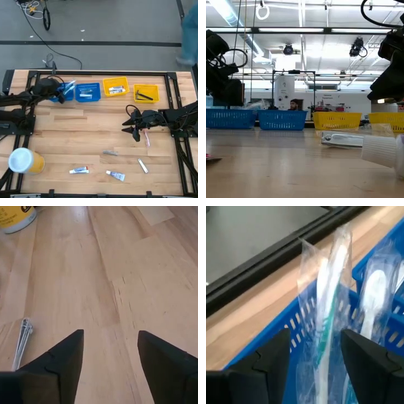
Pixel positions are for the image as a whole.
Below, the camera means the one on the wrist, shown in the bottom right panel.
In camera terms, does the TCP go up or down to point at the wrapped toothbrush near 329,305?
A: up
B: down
A
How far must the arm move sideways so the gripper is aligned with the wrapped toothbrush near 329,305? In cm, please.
right: 1.1 cm
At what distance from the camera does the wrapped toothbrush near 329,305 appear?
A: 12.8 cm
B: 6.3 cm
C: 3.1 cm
A
